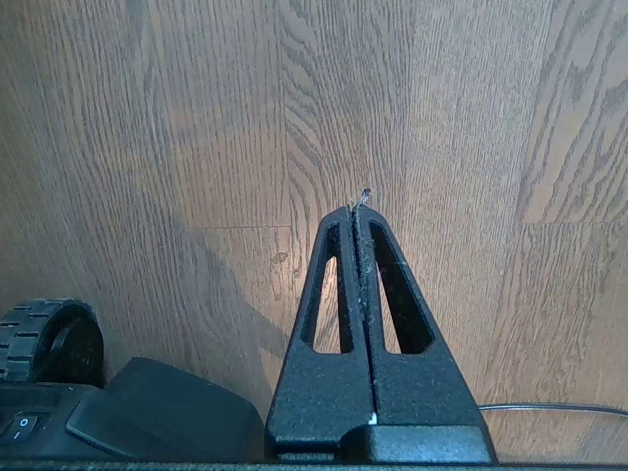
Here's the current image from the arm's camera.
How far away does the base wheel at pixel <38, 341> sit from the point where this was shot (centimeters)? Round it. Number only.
42
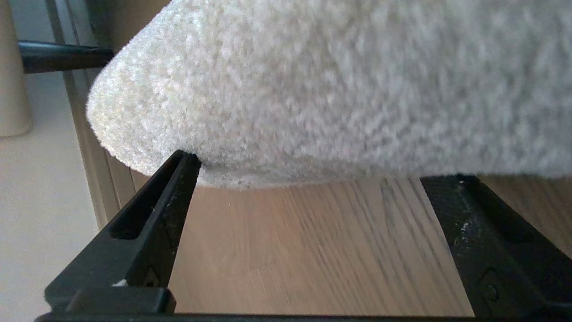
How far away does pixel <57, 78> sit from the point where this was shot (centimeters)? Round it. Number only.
50
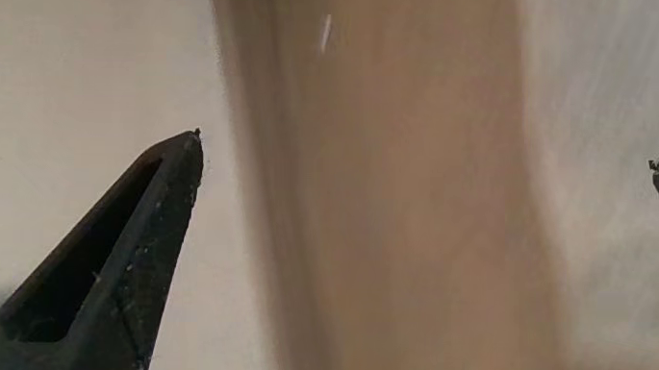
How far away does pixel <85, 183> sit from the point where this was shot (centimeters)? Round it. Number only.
66
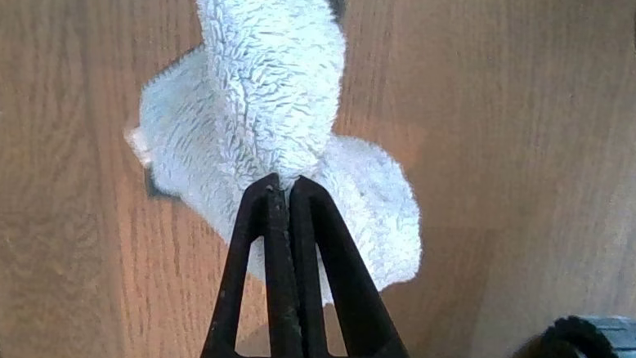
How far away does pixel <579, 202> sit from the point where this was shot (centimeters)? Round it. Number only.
53
